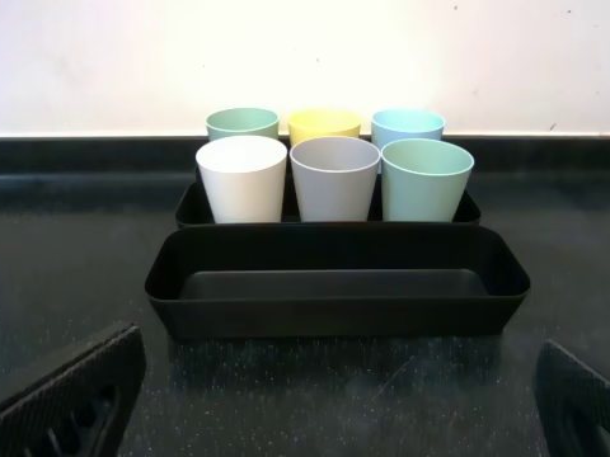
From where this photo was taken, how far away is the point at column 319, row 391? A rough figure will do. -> Around 25 cm.
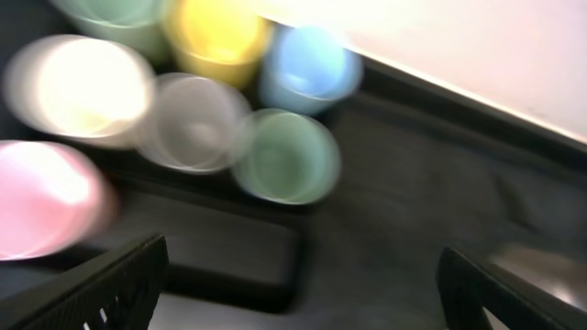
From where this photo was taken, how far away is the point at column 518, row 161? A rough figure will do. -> Around 43 cm.
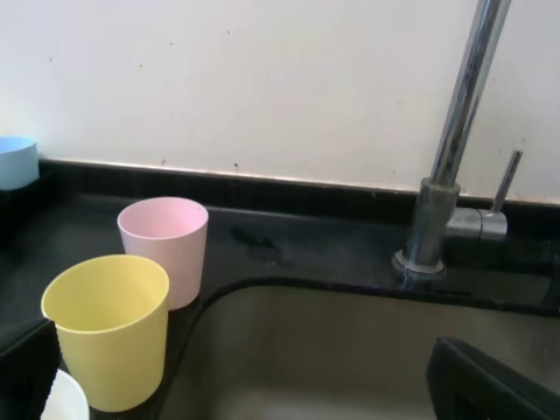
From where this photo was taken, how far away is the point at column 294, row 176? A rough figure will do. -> Around 51 cm.
